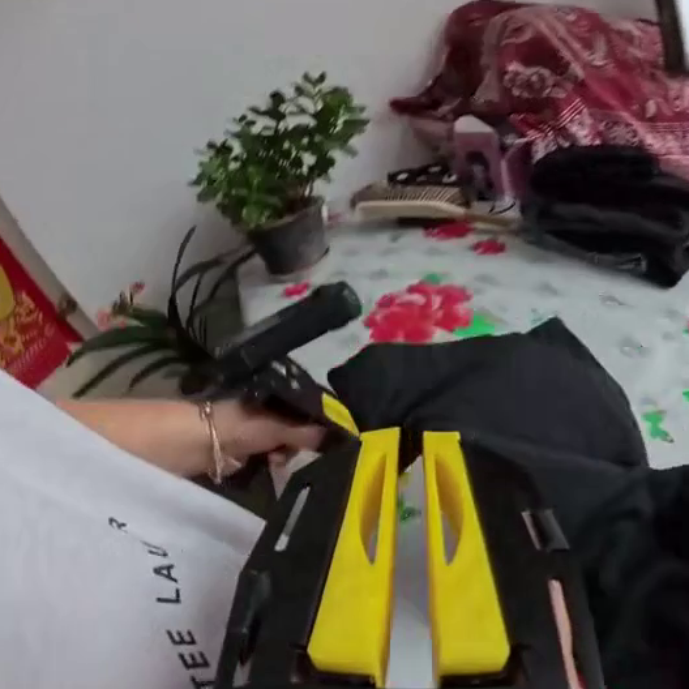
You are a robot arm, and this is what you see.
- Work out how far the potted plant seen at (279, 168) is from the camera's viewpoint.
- Estimated at 932 millimeters.
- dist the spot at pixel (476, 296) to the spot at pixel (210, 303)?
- ~941 millimeters
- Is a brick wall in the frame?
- No
